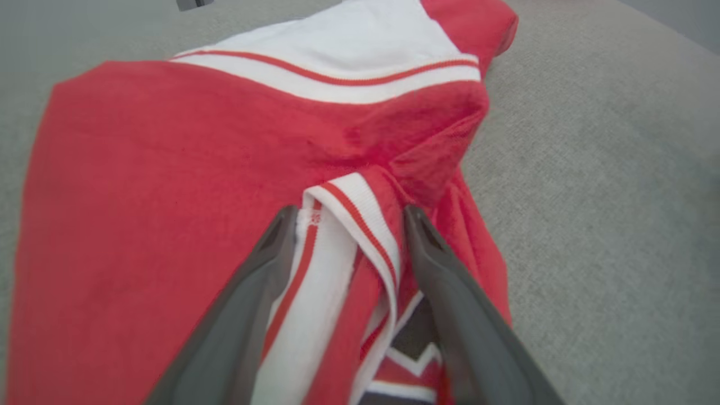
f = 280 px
Compute the depth of the spot at (x=590, y=294) in camera coordinates. (Unit: cm)
about 11.2 cm
Along the optical axis, what's the offset from the spot at (x=243, y=89) to the spot at (x=610, y=122) (cm)?
about 5.5 cm
So how far is the spot at (x=590, y=294) from the spot at (x=637, y=79) (cm)?
about 21.1 cm
What is the Euclidean distance between the spot at (x=610, y=122) and the spot at (x=612, y=22) (cm)?
about 18.8 cm
Order the spot at (x=665, y=297) and the spot at (x=666, y=193) by distance to the camera: which is closest?
the spot at (x=665, y=297)
